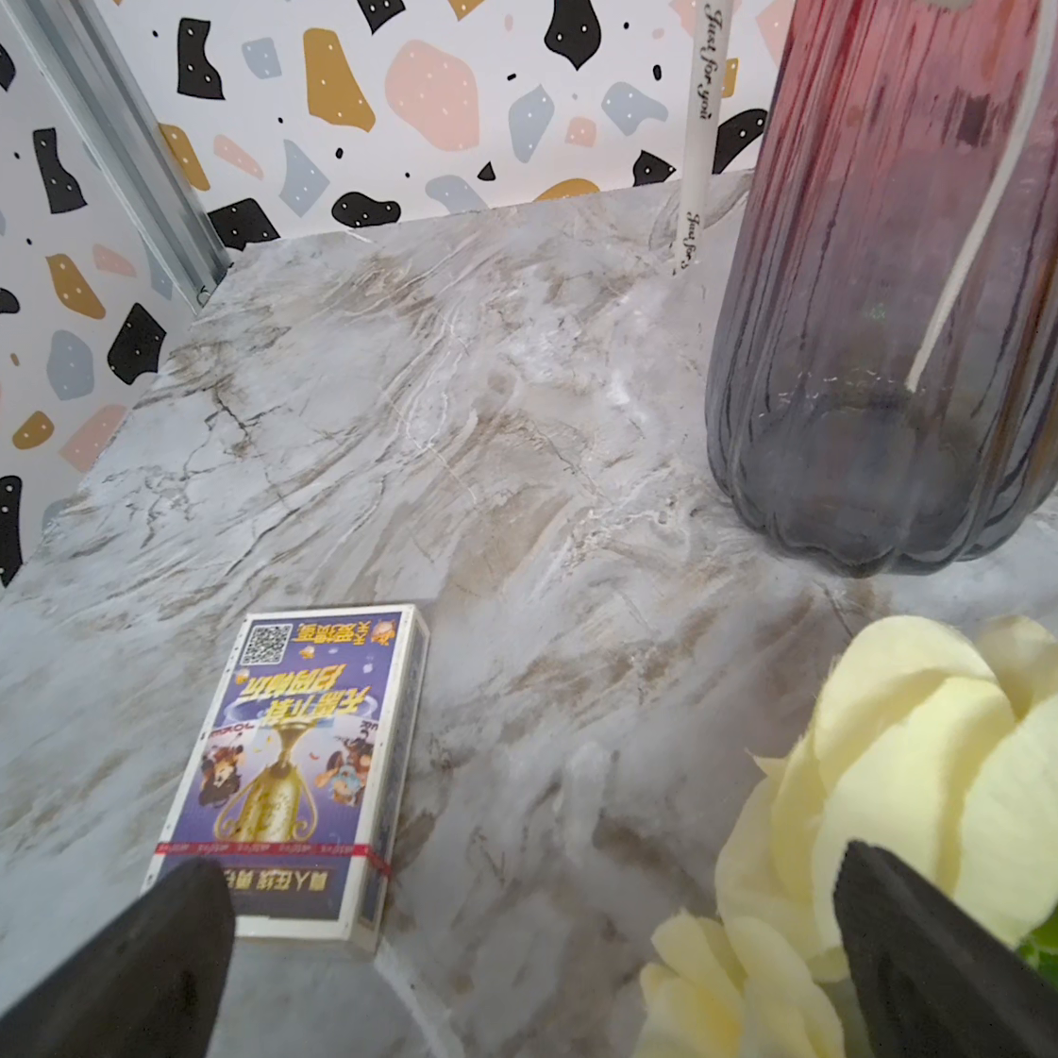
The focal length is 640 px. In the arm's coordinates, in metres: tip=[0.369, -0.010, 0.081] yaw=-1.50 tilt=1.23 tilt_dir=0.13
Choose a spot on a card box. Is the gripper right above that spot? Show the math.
Card box: pixel (296, 769)
Where the gripper would land: (587, 984)
Error right in the picture ≈ -0.076 m
Error up in the picture ≈ 0.046 m
Picture right, in the arm's axes = (cos(yaw), sin(yaw)) = (cos(-1.50), sin(-1.50)) = (0.071, -0.997)
Picture up, in the arm's axes = (-sin(yaw), cos(yaw)) = (0.997, 0.071)
Move = error right × picture right + error up × picture up = -0.076 × (0.071, -0.997) + 0.046 × (0.997, 0.071) = (0.040, 0.079) m
Target = tip + move = (0.369, -0.010) + (0.040, 0.079) = (0.409, 0.069) m
Length of the move = √(0.040² + 0.079²) = 0.089 m
Lined up (within 0.02 m)? 0.089 ≥ 0.02, so no
